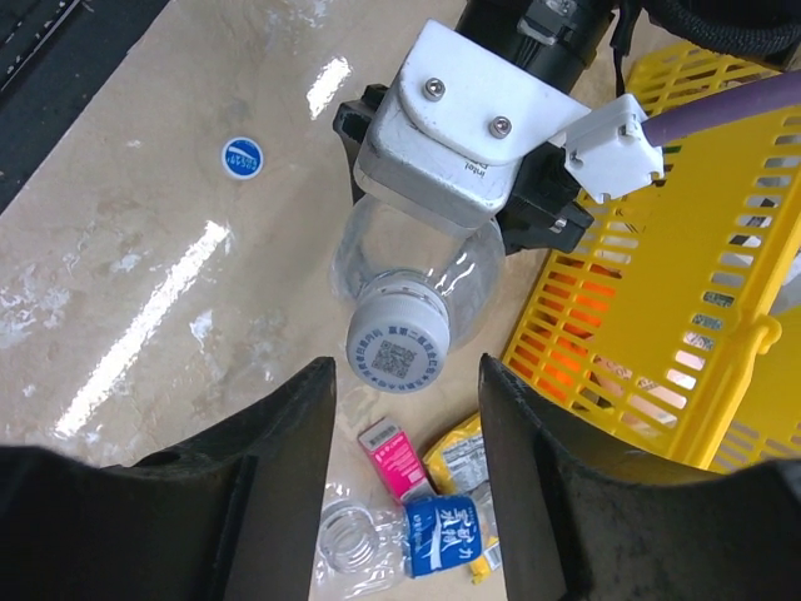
### What camera-frame translation would place the pink box at pixel (384,443) exactly where the yellow snack packet at pixel (454,462) is (left/right, up/down, forward/back)? (in inches) Roughly is fine.
right by 3, then down by 1, then forward by 2

### In camera-relative terms, what left/right, up/down and forward/back movement carries the yellow snack packet at pixel (454,462) to the position of the bottle at pixel (418,282)? (in inches) Roughly is fine.
left by 2, then up by 7, then back by 14

### For grasp planning: is the width of the pink box at pixel (384,443) less than 2 in?
yes

